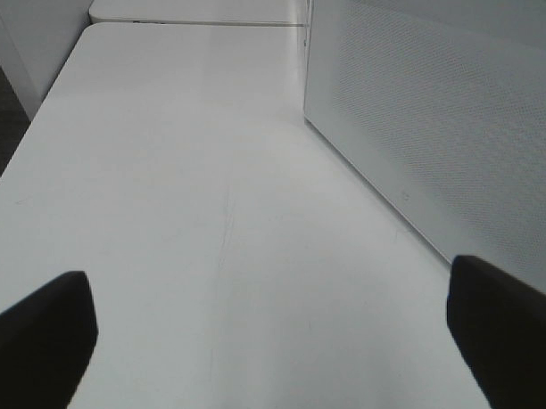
Input: Depth to the spot at (107, 149), please. [inches]
Output: About 20.3 inches.
Input: Tell me the distance from the camera to the spot at (285, 61). [inches]
Output: About 24.5 inches.
Input: Is the spot at (343, 138) nearer the camera than the spot at (247, 339), or is it the reverse?
Output: The spot at (247, 339).
Input: Tell me how far into the scene the spot at (401, 74) sits, measured from the camera. [inches]
Output: About 14.2 inches.
Input: How far does the spot at (107, 149) sit from the spot at (401, 74) (inches)?
Output: About 13.4 inches.
